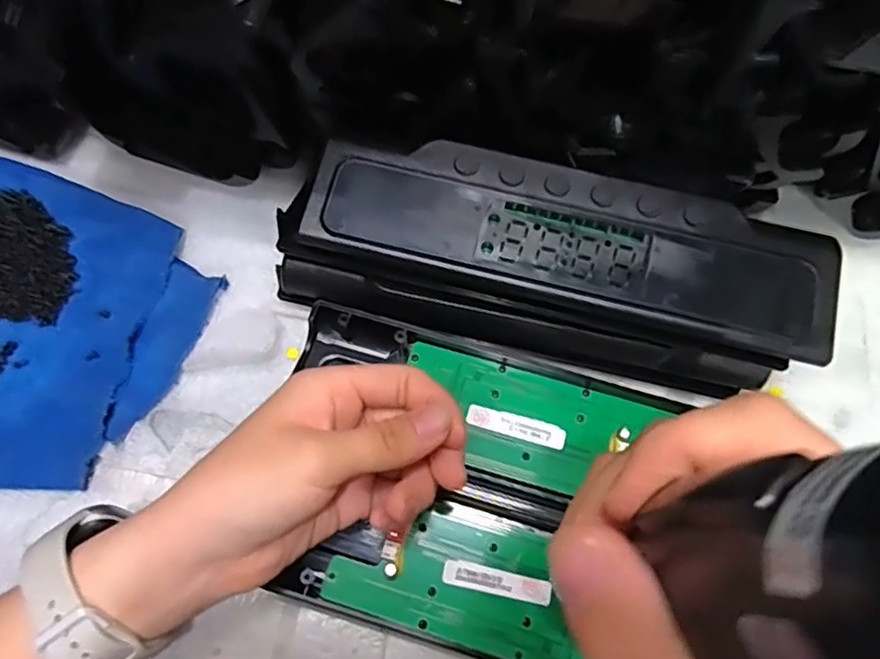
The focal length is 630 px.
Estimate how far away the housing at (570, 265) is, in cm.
29.5
